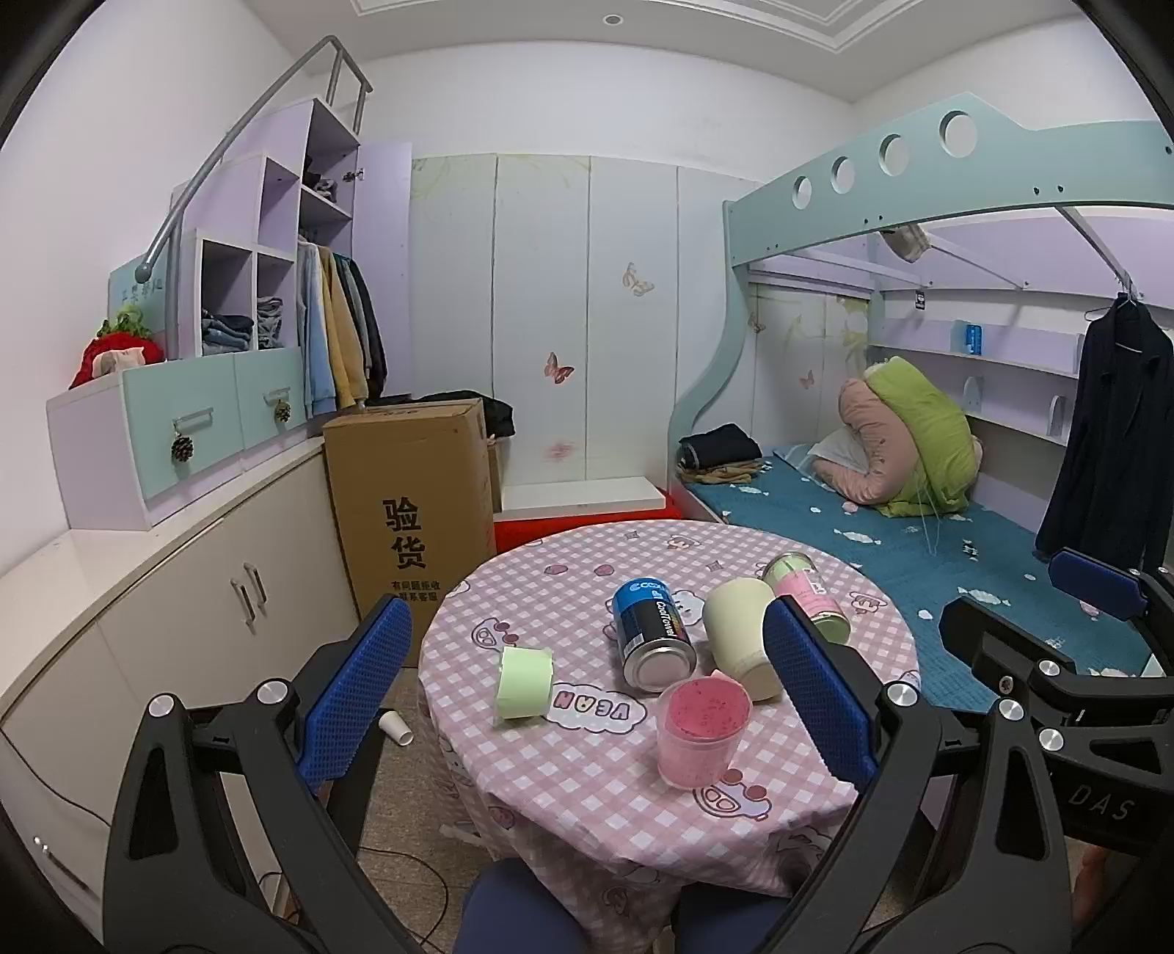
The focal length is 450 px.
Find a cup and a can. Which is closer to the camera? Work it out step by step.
Cup: pixel (703, 717), depth ~ 26.3 cm
Can: pixel (658, 654), depth ~ 35.1 cm
Compare the depths: 26.3 < 35.1
Closer to the camera: cup
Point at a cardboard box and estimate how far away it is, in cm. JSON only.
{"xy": [409, 468], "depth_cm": 114.7}
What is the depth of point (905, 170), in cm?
69.9
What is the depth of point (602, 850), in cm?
21.9
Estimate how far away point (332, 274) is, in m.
1.19
